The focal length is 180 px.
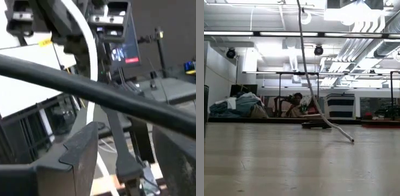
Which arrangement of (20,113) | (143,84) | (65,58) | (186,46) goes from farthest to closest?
1. (65,58)
2. (186,46)
3. (20,113)
4. (143,84)

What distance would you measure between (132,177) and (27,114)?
2441mm

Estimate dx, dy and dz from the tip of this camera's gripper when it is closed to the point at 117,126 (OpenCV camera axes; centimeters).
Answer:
(5.1, 7.9, 48.9)

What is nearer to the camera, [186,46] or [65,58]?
[186,46]

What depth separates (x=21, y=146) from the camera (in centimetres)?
263.2

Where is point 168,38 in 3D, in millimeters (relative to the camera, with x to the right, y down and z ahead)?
(1201, -1004, 2907)

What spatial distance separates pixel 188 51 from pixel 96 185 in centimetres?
290.6

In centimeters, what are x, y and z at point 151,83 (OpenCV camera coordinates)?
(37.0, -10.0, 120.1)

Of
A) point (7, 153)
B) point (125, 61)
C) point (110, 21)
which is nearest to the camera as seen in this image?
point (110, 21)

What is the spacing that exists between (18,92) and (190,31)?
290.6 cm

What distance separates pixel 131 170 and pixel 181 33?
298.5cm

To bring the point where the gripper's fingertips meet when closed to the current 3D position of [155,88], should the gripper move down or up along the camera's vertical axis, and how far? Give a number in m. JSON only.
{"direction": "up", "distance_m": 0.077}

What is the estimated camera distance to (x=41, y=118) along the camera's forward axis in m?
3.10

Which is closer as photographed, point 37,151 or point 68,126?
point 37,151

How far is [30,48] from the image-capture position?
272.6 cm

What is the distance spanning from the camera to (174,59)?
293.7 centimetres

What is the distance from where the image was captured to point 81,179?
0.07m

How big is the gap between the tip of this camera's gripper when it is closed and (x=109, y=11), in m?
0.18

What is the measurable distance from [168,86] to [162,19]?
7.380 ft

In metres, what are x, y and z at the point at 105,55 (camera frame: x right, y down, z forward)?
(0.018, -0.091, 0.375)

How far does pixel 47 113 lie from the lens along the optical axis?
3312 mm

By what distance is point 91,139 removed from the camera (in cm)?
8.3

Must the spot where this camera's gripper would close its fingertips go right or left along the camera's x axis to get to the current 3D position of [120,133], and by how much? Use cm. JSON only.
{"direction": "right", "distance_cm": 5.9}

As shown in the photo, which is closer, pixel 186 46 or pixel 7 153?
pixel 7 153

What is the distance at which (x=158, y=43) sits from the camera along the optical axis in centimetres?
131.8

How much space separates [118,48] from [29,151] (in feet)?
7.48
